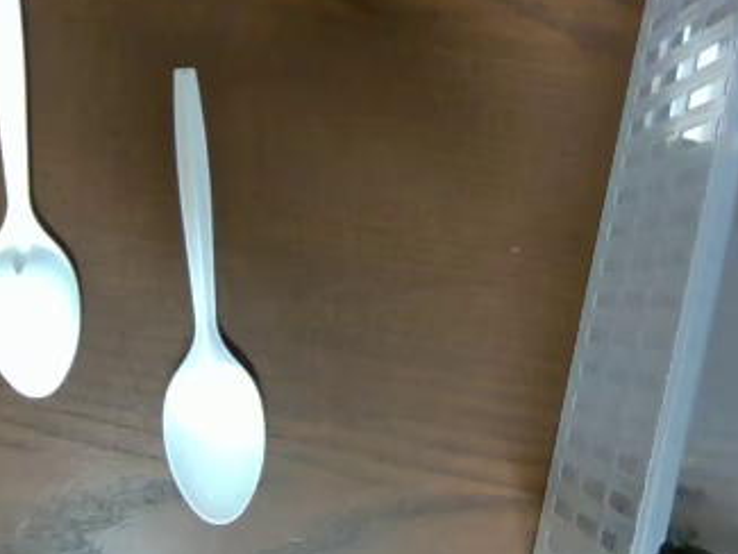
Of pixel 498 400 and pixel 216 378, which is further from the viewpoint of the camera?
pixel 498 400

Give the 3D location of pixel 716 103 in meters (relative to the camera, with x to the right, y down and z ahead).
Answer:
(0.102, -0.051, 0.233)

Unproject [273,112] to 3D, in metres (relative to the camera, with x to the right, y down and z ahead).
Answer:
(-0.037, -0.062, 0.284)

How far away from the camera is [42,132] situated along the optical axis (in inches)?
10.48

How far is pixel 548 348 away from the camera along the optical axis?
304 mm

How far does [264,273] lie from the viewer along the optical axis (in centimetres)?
28.2

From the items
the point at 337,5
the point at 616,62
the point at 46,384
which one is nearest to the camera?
the point at 46,384

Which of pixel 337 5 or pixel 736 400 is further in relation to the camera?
pixel 736 400

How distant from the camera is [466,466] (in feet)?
0.97

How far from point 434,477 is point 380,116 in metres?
0.14

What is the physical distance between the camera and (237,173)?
280mm

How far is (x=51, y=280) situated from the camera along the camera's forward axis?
0.26m

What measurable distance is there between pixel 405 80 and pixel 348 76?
2.2 centimetres

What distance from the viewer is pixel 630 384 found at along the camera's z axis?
252 mm

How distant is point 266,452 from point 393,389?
5.6cm

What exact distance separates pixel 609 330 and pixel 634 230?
3.7cm

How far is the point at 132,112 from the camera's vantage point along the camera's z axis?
10.75 inches

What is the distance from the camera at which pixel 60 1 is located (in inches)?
10.57

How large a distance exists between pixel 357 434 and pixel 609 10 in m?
0.20

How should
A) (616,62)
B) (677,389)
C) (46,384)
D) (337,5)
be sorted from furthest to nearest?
(616,62), (337,5), (46,384), (677,389)

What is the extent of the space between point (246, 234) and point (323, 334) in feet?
0.16

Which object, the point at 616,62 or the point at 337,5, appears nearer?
the point at 337,5

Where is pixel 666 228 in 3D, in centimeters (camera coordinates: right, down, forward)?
(9.6, -1.5, 25.2)
